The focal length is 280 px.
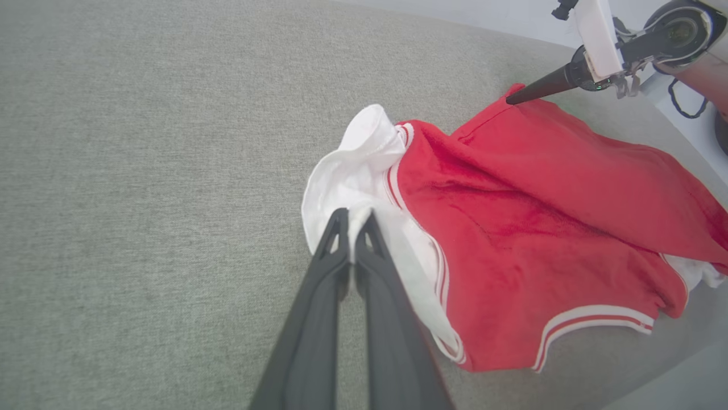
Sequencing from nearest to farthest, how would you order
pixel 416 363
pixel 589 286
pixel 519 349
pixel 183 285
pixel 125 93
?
pixel 416 363 → pixel 183 285 → pixel 519 349 → pixel 125 93 → pixel 589 286

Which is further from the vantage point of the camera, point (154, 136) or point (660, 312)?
point (660, 312)

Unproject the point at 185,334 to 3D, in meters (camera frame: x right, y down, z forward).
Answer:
(-0.094, 0.074, 0.143)

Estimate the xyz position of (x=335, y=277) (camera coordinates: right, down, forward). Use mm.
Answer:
(-7, 22, 73)

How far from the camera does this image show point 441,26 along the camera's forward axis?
0.396m

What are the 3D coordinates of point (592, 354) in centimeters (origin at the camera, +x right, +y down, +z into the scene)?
(17.9, 12.5, 20.8)

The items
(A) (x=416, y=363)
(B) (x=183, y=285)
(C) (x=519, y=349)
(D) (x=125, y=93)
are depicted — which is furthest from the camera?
(D) (x=125, y=93)

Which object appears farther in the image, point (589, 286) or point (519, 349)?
point (589, 286)

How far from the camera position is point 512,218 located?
24.0 cm

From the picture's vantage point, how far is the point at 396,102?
0.266m

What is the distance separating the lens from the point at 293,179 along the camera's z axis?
19.9 centimetres

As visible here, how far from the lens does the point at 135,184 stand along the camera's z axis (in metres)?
0.169

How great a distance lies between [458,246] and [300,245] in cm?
11.5

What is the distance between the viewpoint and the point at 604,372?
20.6cm

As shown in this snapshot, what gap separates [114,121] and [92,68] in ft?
0.210

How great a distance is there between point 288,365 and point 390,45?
13.60 inches

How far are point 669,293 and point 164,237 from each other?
0.400 m

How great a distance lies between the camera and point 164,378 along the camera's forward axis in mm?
133

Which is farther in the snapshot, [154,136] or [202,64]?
[202,64]

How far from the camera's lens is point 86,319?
133mm

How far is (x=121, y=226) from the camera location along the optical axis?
0.514ft

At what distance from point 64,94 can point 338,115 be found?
0.660 ft

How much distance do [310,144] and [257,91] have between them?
6.9 cm
